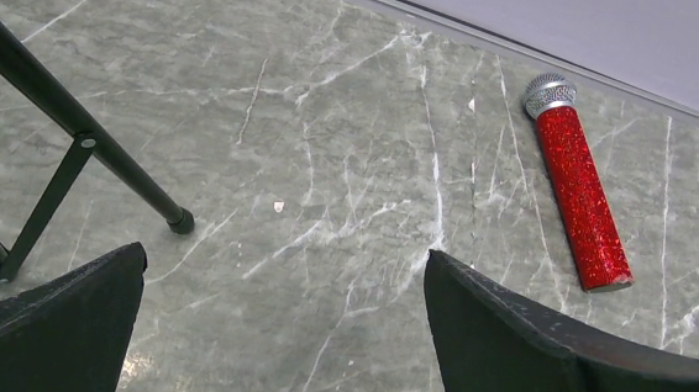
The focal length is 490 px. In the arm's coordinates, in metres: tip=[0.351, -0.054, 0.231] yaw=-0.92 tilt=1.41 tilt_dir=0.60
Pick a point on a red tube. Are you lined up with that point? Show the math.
Red tube: pixel (598, 253)
Going straight down, the gripper lands at: (206, 376)
Gap right in the picture ≈ 0.329 m
Gap up in the picture ≈ 0.117 m
Picture right, in the arm's axes = (cos(yaw), sin(yaw)) = (cos(-0.92), sin(-0.92)) = (0.606, -0.796)
Picture up, in the arm's axes = (-sin(yaw), cos(yaw)) = (0.796, 0.606)
Move = gap right × picture right + gap up × picture up = 0.329 × (0.606, -0.796) + 0.117 × (0.796, 0.606) = (0.293, -0.191) m
New position = tip + move = (0.351, -0.054) + (0.293, -0.191) = (0.644, -0.245) m
Length of the move = √(0.293² + (-0.191)²) = 0.350 m
Lined up (within 0.02 m)? 0.350 ≥ 0.02, so no
